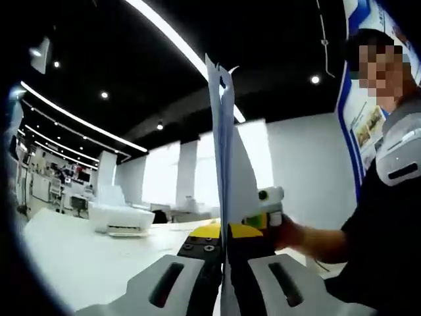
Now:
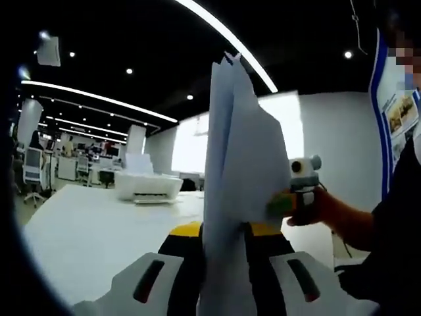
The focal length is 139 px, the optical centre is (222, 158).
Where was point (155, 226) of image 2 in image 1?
[132, 259]
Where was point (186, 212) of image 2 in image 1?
[161, 245]
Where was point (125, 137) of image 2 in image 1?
[96, 163]
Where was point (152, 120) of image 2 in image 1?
[123, 148]
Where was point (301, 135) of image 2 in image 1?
[269, 163]
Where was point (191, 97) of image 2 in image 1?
[161, 127]
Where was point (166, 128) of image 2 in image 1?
[135, 157]
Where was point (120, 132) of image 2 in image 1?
[91, 157]
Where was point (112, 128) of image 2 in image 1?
[84, 152]
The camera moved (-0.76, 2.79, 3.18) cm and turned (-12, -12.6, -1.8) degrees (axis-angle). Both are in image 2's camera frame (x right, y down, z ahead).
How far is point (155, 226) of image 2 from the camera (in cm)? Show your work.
Match in image 1: (132, 259)
Lens distortion: too large to triangulate
Estimated depth ~ 39.4 cm
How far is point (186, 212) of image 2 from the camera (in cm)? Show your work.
Match in image 1: (161, 245)
Lens distortion: too large to triangulate
Estimated depth ~ 62.3 cm
